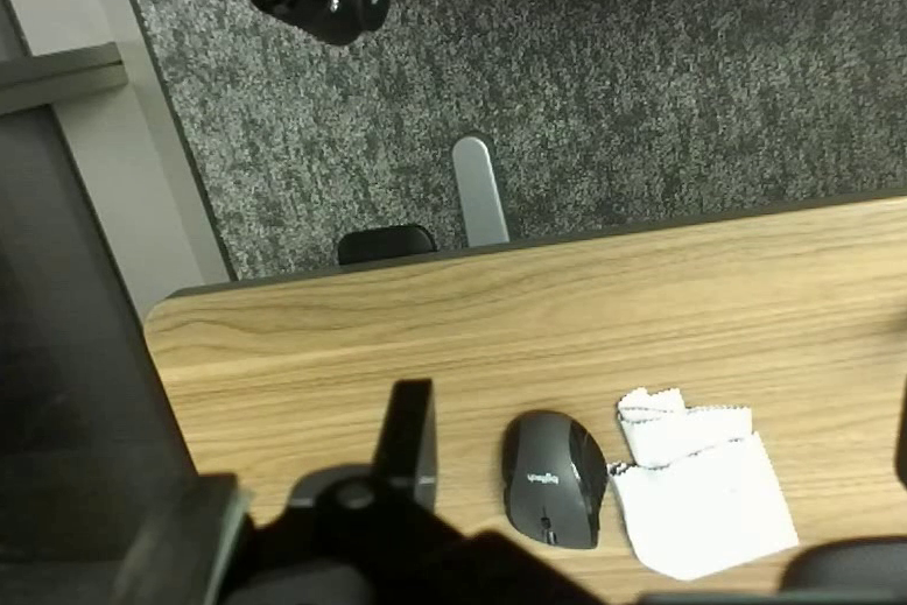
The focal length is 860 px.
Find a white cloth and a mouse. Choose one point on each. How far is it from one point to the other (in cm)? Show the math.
White cloth: pixel (701, 497), depth ≈ 56.4 cm
Mouse: pixel (550, 450), depth ≈ 55.5 cm
Offset in the image plane ≈ 10.4 cm
Depth offset = 56.4 − 55.5 = 0.9 cm
Straight-line distance = √(offset in the image plane² + depth offset²) = √(10.4² + 0.9²) = 10.4 cm
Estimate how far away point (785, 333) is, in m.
0.52
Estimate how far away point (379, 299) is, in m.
0.58
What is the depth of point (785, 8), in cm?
115.2
